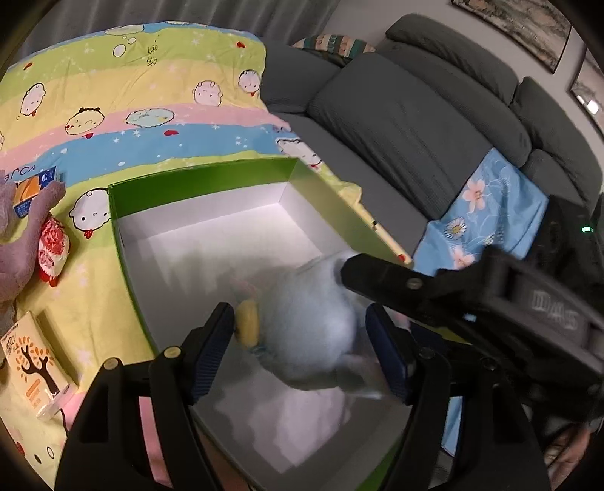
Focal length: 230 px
The cartoon-print quilt at (x=144, y=125) appears at a camera distance of 29.3cm.
As the crow flies, the cartoon-print quilt at (x=144, y=125) to the grey sofa at (x=408, y=113) is 65.7cm.
Of the spot at (x=180, y=327) and the spot at (x=369, y=145), the one farther from the camera is the spot at (x=369, y=145).
Looking through the camera, the spot at (x=263, y=265) is about 22.7cm away.
From the camera's viewpoint, the farther of the blue flowered cloth at (x=479, y=215) and the spot at (x=123, y=226) is the blue flowered cloth at (x=479, y=215).
A straight line from the pale blue plush elephant at (x=313, y=325) to the blue flowered cloth at (x=479, y=215) would be 61.8cm long.
The pale blue plush elephant at (x=313, y=325) is at a depth of 9.5cm.
The grey sofa at (x=408, y=113) is at a depth of 53.9cm.
